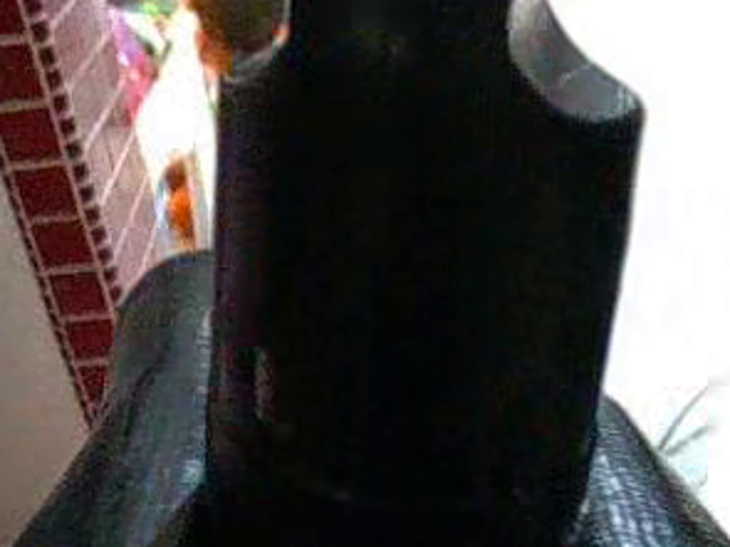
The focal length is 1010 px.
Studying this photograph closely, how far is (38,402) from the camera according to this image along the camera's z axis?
2.957 feet

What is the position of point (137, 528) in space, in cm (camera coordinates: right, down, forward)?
(-1.4, 1.5, 5.8)

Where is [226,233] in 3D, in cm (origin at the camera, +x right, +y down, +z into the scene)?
(-0.8, -0.2, 5.8)

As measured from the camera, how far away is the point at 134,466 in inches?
2.45

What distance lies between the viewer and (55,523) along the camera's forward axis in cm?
6.0

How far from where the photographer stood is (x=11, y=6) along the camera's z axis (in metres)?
0.688

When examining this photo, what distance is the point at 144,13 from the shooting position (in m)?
1.307

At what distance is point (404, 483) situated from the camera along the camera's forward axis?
55mm

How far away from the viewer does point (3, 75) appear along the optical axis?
0.717 meters

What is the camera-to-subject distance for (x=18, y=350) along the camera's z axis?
86.7cm

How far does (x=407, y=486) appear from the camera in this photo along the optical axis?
55 mm
